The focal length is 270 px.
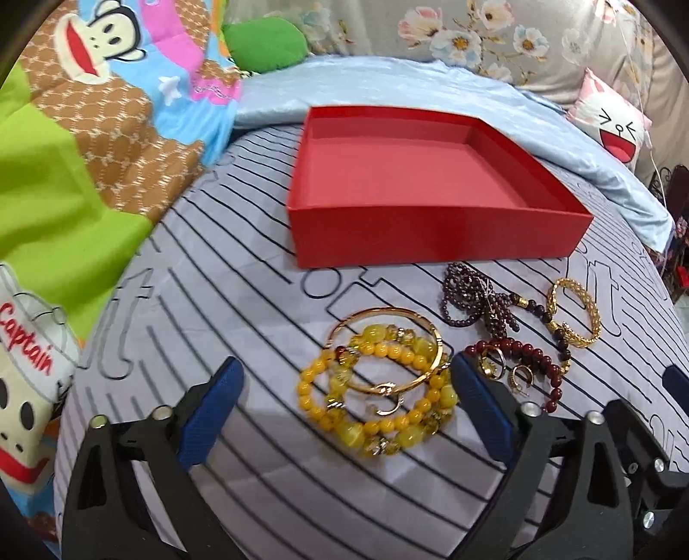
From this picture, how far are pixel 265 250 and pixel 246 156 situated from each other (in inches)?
7.19

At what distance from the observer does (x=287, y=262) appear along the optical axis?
0.587 feet

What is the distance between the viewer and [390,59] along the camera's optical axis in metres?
0.74

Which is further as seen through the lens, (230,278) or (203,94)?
(203,94)

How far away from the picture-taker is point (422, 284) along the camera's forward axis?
0.545ft

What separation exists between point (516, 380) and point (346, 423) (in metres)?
0.10

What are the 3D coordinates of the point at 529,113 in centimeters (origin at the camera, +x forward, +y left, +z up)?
(48.9, -51.1, 46.3)

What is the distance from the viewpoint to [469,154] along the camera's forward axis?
0.990 feet

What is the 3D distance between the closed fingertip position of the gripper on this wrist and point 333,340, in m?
0.01

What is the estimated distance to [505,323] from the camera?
0.478 ft

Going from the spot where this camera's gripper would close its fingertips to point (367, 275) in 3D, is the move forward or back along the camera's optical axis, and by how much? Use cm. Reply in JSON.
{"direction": "forward", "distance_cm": 4.0}

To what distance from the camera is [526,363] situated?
4.98 inches

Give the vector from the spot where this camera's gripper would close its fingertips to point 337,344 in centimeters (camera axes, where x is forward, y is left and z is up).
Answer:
(1.0, 0.4, 0.0)

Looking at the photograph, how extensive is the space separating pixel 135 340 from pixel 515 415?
20.9 cm

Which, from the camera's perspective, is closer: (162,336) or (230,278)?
(162,336)

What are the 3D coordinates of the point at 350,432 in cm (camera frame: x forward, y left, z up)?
(10.7, -0.3, -7.0)

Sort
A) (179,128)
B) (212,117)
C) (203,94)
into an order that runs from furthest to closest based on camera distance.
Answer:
(203,94) → (212,117) → (179,128)

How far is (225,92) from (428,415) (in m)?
0.58

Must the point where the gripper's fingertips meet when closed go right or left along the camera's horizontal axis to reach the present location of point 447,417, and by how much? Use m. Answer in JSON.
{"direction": "right", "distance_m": 0.052}

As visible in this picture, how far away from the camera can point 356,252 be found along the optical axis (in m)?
0.16

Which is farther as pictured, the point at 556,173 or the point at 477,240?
the point at 556,173

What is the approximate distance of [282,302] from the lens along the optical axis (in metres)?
0.16

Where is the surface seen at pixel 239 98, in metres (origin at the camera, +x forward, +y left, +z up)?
(0.376, 0.194, 0.335)

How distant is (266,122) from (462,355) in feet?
1.33

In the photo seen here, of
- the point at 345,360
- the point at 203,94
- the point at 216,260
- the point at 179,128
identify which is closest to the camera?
the point at 345,360

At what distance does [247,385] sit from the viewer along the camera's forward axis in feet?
0.41

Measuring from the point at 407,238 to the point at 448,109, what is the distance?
35.2cm
